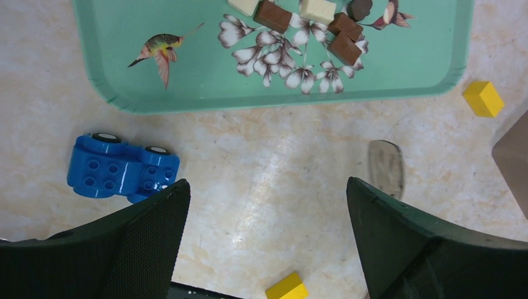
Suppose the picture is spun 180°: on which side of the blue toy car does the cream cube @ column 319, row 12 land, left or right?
left
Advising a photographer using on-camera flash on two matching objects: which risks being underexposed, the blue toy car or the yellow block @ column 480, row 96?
the yellow block
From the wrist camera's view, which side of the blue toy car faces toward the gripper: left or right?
right
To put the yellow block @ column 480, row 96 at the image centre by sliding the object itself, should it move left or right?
left
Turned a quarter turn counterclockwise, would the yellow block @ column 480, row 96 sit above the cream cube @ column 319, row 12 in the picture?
yes
